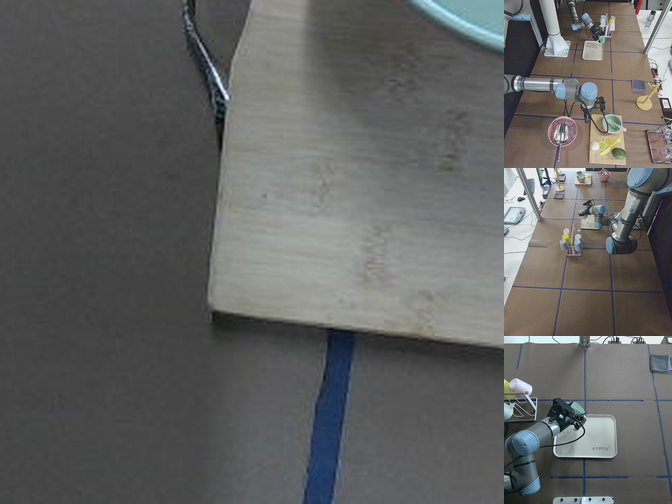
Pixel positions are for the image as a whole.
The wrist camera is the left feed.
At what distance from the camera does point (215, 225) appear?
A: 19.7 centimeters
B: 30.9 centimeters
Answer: B
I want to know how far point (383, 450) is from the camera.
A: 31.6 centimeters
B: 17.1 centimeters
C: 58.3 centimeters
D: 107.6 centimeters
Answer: A
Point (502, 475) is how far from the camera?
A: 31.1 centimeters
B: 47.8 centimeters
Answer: A
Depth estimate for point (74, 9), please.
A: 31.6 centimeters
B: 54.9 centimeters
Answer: A
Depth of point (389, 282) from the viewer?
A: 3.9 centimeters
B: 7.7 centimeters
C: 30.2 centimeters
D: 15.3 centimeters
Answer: C
